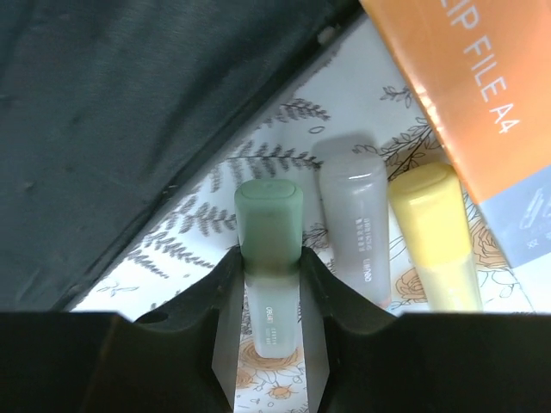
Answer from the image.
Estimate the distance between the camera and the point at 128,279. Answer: 16.9 cm
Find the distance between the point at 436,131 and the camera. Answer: 10.1 cm
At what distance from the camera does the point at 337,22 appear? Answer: 9.8 cm
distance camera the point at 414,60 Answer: 8.8 cm
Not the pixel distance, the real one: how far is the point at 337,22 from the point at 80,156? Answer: 10.2 cm
